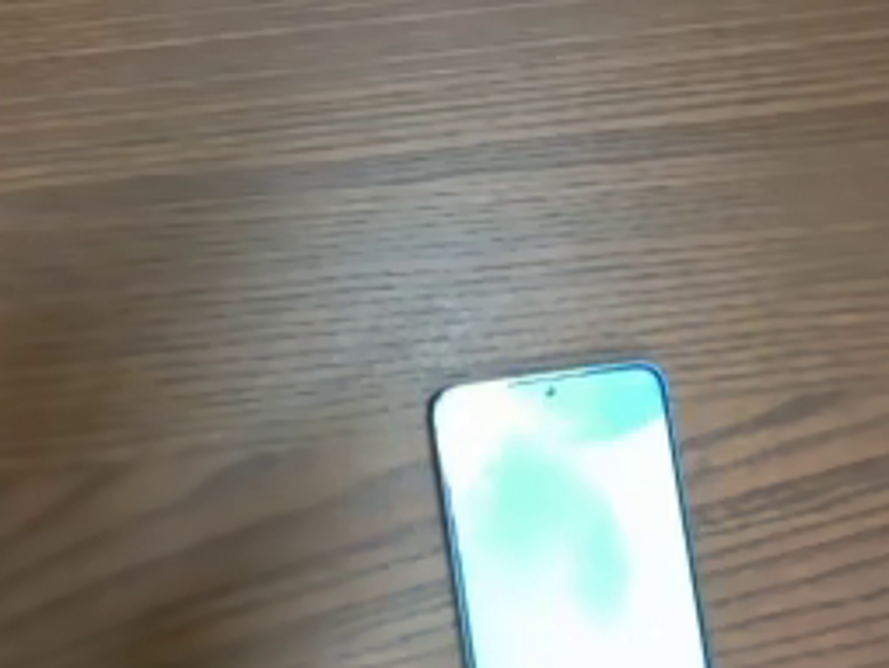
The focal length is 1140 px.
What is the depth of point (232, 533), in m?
0.356
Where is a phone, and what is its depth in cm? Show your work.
Location: (554, 442)
Opposite edges: (467, 647), (702, 613)
Size in the image = sqrt((702 - 467)**2 + (647 - 613)**2) = 237 px
Real size ~ 7.5 cm
Depth = focal length * real size / size in the image = 1140 * 7.5 / 237 = 36.1 cm
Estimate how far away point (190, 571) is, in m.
0.354
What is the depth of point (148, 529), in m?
0.355
